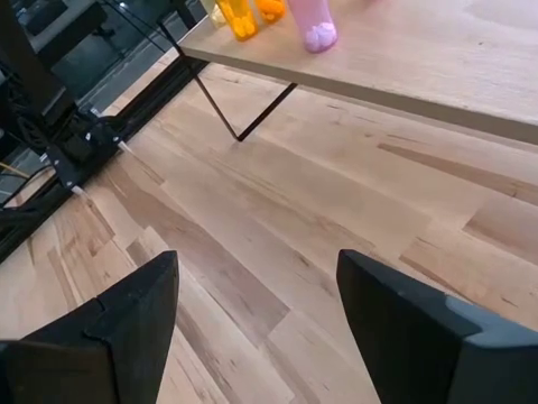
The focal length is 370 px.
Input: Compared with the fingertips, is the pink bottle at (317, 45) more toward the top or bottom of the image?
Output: Top
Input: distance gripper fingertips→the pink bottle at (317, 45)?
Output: About 7.6 inches
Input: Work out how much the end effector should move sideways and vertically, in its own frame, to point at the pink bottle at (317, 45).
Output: 1.9 inches right, 2.7 inches up
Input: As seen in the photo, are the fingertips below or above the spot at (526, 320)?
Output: Above
